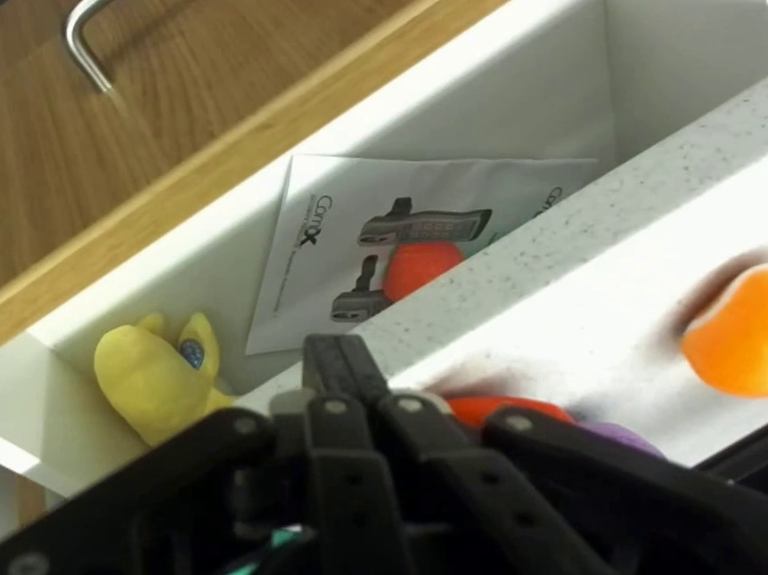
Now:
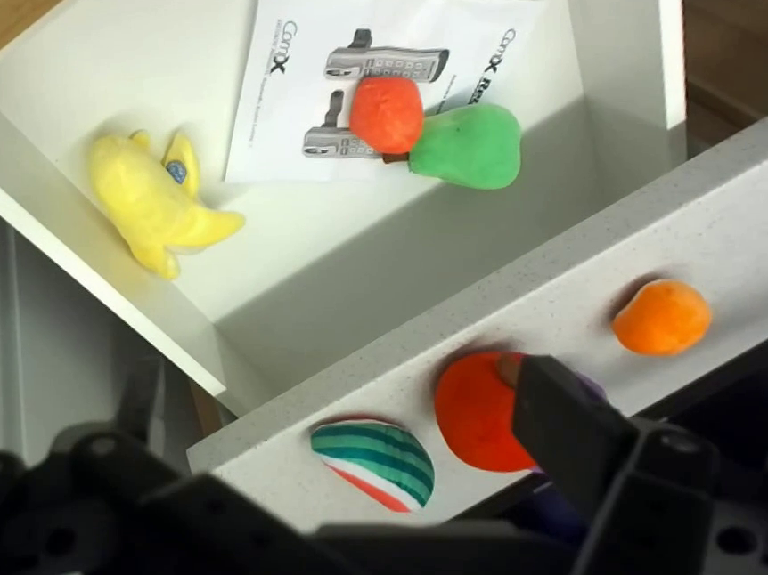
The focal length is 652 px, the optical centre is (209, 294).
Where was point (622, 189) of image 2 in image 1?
[655, 134]
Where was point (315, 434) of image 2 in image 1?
hidden
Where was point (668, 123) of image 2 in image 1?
[757, 2]
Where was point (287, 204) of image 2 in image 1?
hidden
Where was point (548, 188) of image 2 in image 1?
[545, 136]
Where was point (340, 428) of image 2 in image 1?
hidden
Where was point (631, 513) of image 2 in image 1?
on the gripper
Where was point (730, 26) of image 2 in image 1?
out of view
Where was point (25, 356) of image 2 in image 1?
out of view
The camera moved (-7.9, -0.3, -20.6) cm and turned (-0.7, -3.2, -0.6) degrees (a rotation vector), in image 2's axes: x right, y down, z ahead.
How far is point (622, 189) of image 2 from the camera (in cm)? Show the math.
In image 1: (655, 134)
Lens distortion: small
With the camera's turn undone = (655, 134) rotated by (0.7, 3.2, 0.6) degrees = (714, 124)
Parallax in x = 714 − 622 = 92 px
Pixels from centre = 714 − 209 = 505 px
Depth = (focal length × move right − pixels from centre × move ahead) / parallax = (652 × (-7.9) − 505 × (-20.6)) / 92 = (-5150.8 − (-10403)) / 92 = 5252.2 / 92 = 57.1 cm
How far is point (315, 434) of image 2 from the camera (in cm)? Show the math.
In image 1: hidden, so can't triangulate
Depth by eye ≈ 45.5 cm
